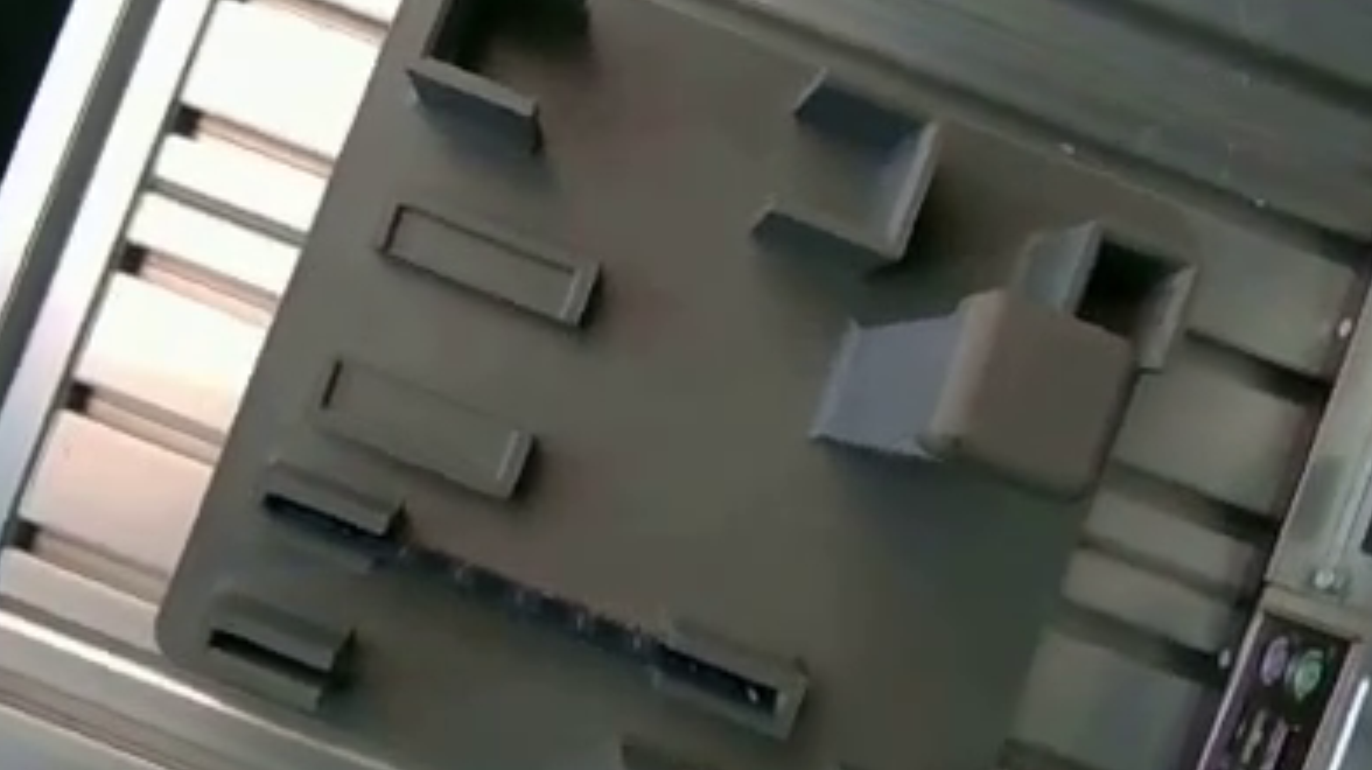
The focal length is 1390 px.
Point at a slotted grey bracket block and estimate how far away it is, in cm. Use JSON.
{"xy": [1013, 390], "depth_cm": 22.5}
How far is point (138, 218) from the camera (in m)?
0.375
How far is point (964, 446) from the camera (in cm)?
22.6
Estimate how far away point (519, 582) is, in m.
0.363
